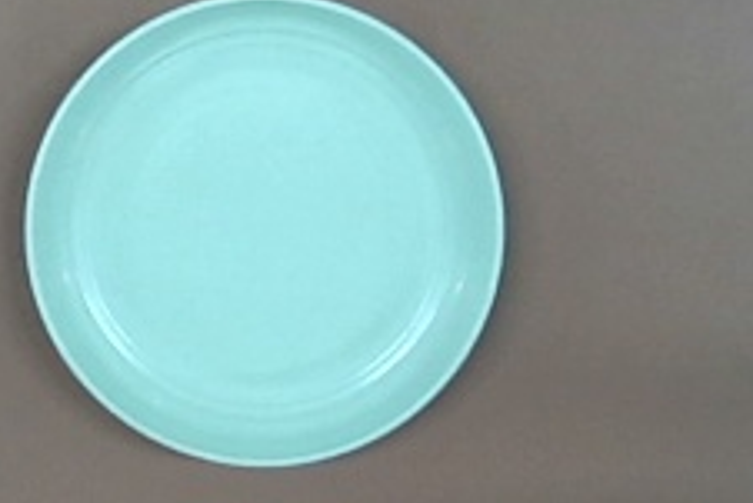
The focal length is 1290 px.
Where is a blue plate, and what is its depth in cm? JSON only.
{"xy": [264, 228], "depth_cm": 55.2}
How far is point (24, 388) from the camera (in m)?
0.572
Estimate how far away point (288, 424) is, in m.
0.560
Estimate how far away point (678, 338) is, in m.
0.563
